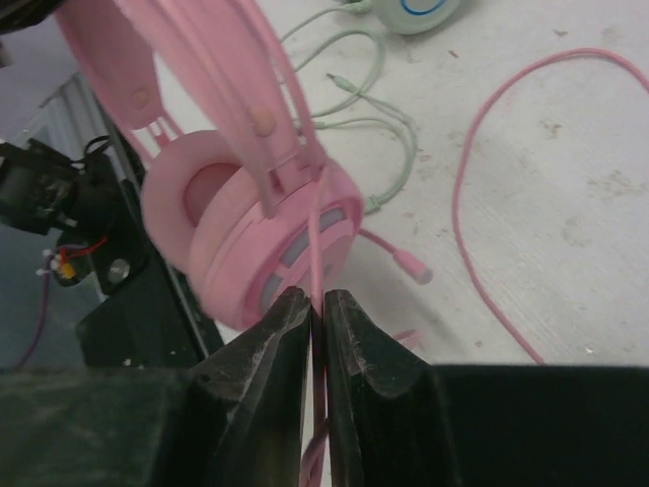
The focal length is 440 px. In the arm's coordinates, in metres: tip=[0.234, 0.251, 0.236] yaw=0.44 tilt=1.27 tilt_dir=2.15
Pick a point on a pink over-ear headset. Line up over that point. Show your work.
Pink over-ear headset: pixel (247, 198)
Where the gripper would land: (441, 361)
Gap right in the picture ≈ -0.037 m
Gap up in the picture ≈ 0.050 m
Picture right, in the arm's axes = (cos(yaw), sin(yaw)) = (cos(0.44), sin(0.44)) = (0.905, 0.426)
Picture up, in the arm's axes = (-sin(yaw), cos(yaw)) = (-0.426, 0.905)
Move = gap right × picture right + gap up × picture up = -0.037 × (0.905, 0.426) + 0.050 × (-0.426, 0.905) = (-0.055, 0.029) m
Goal = tip + move = (0.234, 0.251) + (-0.055, 0.029) = (0.179, 0.280) m
Length of the move = √((-0.055)² + 0.029²) = 0.062 m
Lined up to begin with (within 0.02 m)? 0.062 ≥ 0.02, so no
